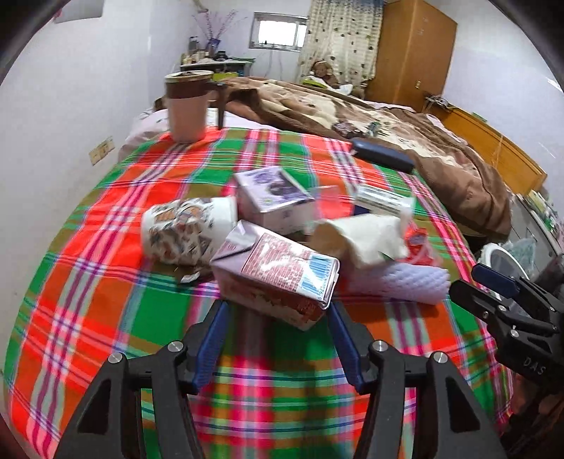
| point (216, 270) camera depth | 12.2 cm. |
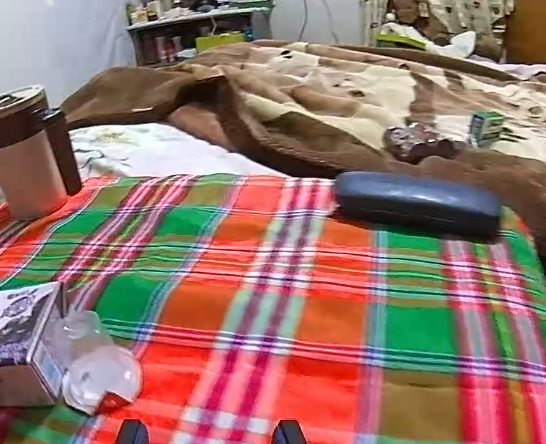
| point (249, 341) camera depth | 24.1 cm. |
